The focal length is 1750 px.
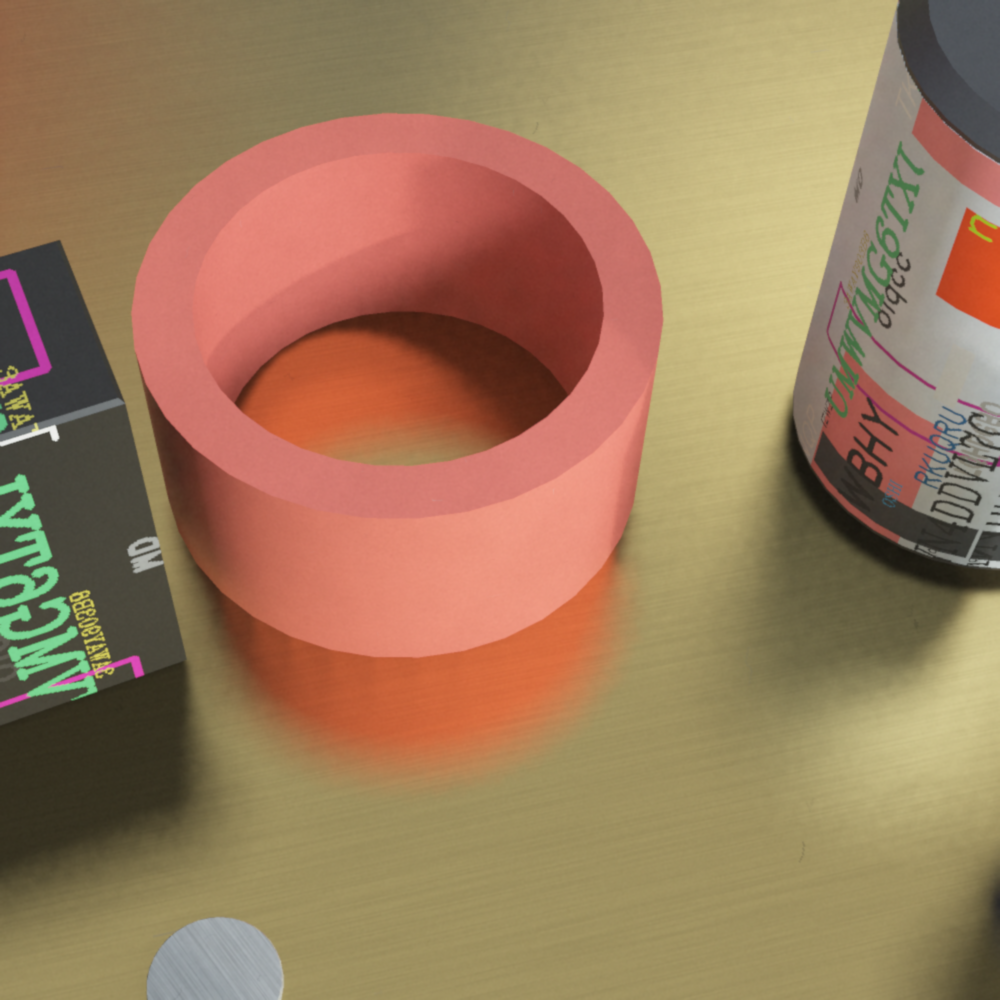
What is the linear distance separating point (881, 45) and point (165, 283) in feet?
0.683

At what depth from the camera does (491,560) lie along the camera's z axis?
314mm

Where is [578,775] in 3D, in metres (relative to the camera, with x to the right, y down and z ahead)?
(0.014, 0.051, 0.324)

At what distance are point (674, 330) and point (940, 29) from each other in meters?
0.117

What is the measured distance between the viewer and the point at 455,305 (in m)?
0.382

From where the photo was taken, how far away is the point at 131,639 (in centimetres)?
32.1

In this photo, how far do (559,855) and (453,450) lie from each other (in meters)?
0.092

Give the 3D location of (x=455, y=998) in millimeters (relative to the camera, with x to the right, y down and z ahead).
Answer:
(-8, 85, 300)

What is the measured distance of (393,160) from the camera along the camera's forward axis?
0.348 m

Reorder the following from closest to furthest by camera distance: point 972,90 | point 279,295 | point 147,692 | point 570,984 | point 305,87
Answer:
1. point 972,90
2. point 570,984
3. point 147,692
4. point 279,295
5. point 305,87

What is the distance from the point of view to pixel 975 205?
0.278m

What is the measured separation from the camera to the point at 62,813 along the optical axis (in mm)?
317

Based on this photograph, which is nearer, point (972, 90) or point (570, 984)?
point (972, 90)

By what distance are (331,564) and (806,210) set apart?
0.160 meters

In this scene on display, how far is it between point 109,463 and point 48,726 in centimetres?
7.2

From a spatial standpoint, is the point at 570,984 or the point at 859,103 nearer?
the point at 570,984

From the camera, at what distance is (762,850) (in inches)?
12.47

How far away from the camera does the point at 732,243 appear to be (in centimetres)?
40.0

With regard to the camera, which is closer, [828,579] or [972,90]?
[972,90]

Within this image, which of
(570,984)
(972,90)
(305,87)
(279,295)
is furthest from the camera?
(305,87)

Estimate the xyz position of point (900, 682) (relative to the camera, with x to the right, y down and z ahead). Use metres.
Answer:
(0.077, 0.035, 0.337)

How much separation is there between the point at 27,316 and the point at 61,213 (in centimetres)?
13.1

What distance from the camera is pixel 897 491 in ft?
1.108
